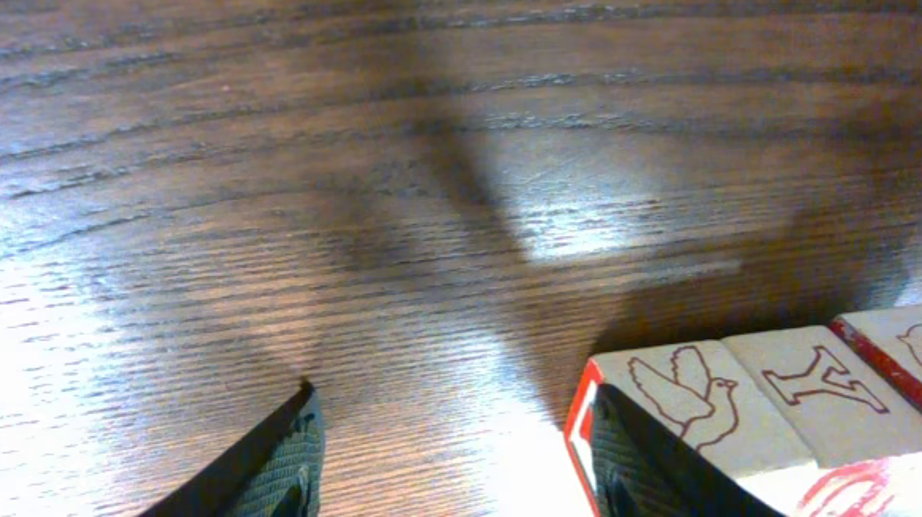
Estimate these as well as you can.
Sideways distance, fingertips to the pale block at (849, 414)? 7.7 cm to the right
